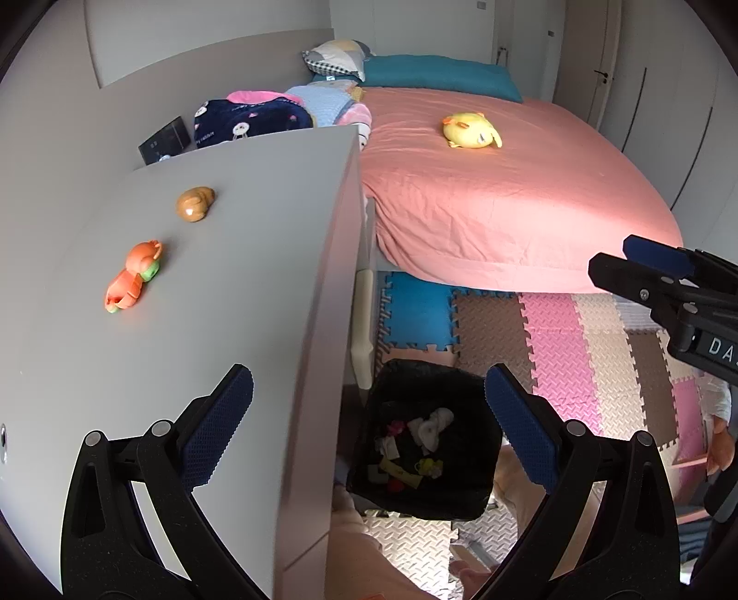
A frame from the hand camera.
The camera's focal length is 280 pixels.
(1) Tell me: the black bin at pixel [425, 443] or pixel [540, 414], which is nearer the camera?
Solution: Pixel [540, 414].
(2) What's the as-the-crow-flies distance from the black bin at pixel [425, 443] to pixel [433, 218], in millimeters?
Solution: Approx. 659mm.
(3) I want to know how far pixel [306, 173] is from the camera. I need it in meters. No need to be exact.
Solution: Approx. 0.28m.
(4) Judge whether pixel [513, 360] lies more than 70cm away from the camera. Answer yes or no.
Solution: Yes.
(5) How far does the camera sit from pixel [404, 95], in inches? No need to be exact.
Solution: Approx. 53in.
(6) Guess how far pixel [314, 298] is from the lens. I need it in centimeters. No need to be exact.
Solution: Approx. 19cm.
